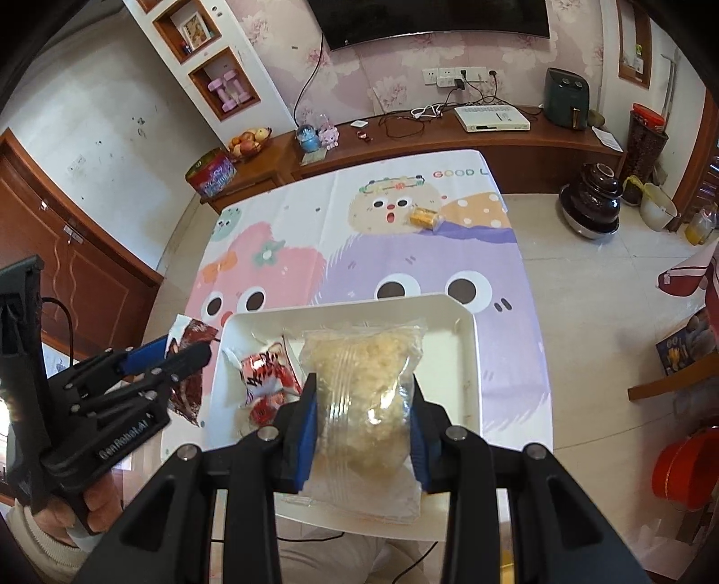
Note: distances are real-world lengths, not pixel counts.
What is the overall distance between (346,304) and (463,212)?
266mm

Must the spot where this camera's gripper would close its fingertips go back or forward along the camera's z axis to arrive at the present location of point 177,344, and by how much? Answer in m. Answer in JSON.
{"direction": "forward", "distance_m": 0.047}

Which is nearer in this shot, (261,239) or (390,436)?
(390,436)

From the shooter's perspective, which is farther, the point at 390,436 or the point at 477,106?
the point at 477,106

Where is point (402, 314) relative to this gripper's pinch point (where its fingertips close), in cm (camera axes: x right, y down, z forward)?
(4.7, -3.1, 18.5)

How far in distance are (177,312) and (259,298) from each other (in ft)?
5.102

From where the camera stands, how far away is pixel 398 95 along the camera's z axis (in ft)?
3.628

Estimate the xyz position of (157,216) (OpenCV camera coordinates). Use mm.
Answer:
(-1758, -805, 1808)

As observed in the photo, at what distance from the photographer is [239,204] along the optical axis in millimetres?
644

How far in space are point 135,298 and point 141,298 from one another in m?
0.064

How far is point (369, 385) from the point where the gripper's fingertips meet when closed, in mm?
24

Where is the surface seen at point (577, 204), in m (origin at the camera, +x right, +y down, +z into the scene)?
(0.995, -0.483, 0.899)

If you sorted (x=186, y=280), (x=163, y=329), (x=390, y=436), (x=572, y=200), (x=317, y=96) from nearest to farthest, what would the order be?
(x=390, y=436) → (x=572, y=200) → (x=317, y=96) → (x=163, y=329) → (x=186, y=280)

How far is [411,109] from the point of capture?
1.181m

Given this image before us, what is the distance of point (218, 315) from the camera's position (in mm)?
484

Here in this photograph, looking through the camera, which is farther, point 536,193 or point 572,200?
point 536,193

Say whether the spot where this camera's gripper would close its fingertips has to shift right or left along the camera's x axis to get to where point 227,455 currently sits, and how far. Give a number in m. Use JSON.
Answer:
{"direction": "left", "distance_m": 0.042}

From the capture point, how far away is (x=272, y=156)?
3.677ft

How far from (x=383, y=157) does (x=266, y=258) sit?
869 mm

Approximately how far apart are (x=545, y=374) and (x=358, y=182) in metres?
0.484

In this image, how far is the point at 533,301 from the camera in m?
0.318

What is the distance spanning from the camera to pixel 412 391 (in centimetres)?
10.8

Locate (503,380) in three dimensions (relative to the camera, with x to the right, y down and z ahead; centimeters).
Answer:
(17.1, 8.5, 29.0)

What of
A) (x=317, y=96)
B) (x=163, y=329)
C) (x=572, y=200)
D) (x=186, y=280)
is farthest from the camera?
(x=186, y=280)

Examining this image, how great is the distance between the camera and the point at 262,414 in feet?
1.018

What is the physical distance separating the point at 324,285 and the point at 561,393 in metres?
0.931

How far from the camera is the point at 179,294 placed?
1668mm
